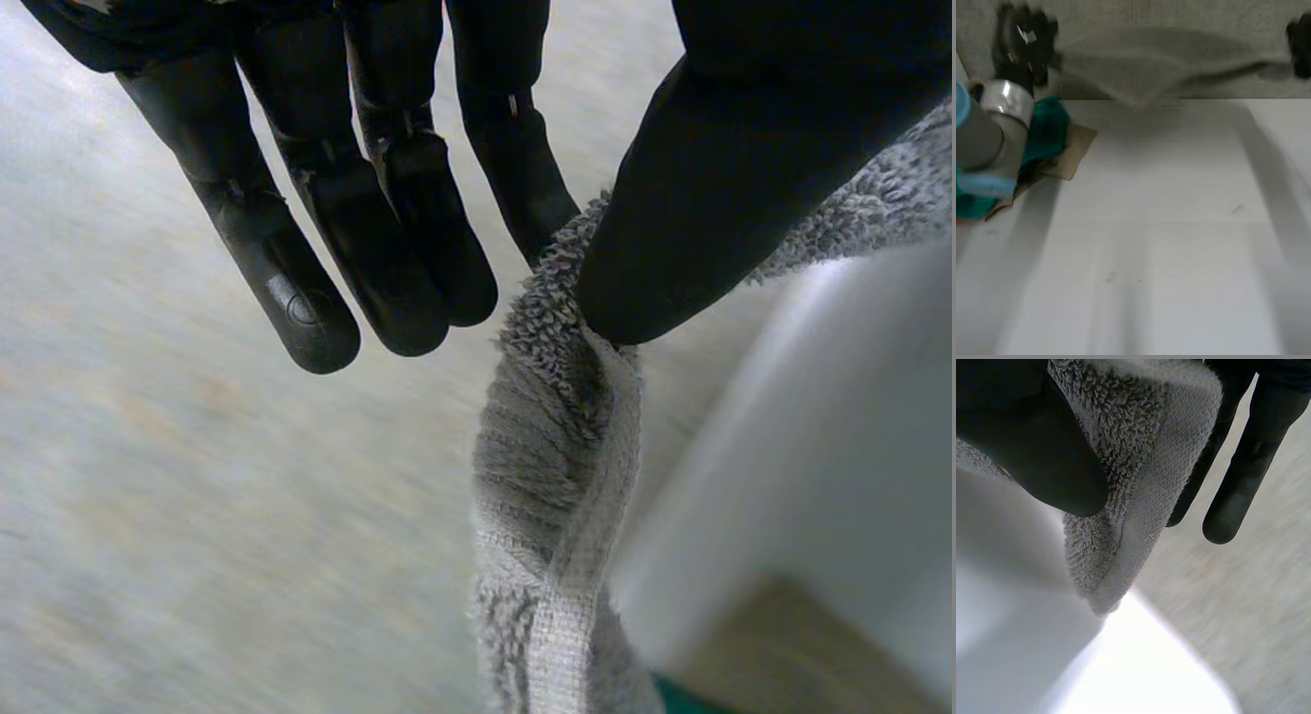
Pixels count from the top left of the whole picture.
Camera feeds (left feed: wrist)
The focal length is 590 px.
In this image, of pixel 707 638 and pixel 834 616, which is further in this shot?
pixel 707 638

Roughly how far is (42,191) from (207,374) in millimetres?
232

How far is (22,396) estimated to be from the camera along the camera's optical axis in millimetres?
517

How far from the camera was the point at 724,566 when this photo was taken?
407 millimetres

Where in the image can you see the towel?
(557, 447)

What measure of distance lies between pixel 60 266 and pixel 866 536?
662mm

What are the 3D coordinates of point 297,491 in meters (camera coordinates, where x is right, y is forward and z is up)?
(-0.165, 0.536, -0.119)

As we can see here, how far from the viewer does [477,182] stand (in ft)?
1.956

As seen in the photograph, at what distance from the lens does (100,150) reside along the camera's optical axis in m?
0.553

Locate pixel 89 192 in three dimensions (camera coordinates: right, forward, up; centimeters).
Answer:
(-36.6, 54.7, 16.0)

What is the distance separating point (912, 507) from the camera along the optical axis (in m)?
0.298

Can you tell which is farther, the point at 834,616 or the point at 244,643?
the point at 244,643

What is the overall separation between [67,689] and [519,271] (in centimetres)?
54.8

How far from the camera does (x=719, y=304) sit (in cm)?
61.2

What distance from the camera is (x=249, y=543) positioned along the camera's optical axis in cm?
52.5

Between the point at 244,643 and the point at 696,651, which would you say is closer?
the point at 696,651

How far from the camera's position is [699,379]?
1.964ft

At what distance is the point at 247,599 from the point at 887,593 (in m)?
0.480
